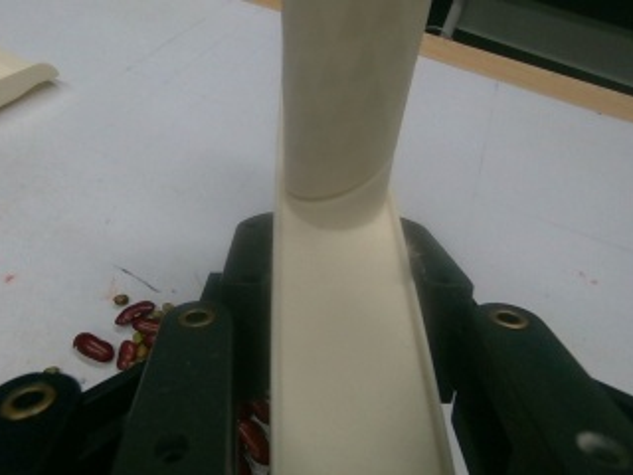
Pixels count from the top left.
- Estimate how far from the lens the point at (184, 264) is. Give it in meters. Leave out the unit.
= 0.192
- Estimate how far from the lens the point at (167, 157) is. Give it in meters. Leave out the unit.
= 0.236
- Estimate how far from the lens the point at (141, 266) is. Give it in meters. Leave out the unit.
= 0.187
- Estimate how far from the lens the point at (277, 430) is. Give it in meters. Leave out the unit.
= 0.067
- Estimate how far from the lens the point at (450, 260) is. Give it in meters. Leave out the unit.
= 0.089
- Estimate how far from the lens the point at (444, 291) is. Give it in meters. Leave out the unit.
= 0.081
